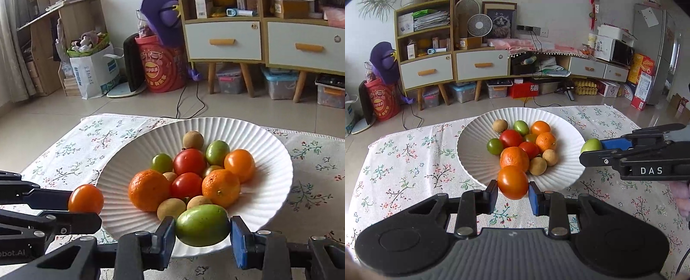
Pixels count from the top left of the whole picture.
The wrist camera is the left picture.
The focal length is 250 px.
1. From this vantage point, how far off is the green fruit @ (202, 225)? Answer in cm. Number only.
13
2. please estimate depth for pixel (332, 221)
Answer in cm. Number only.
20
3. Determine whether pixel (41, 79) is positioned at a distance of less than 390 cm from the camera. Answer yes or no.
Yes
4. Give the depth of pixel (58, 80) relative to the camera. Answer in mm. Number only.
2061
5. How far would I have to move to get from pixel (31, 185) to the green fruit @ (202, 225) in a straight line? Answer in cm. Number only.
15
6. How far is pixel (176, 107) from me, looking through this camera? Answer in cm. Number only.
123
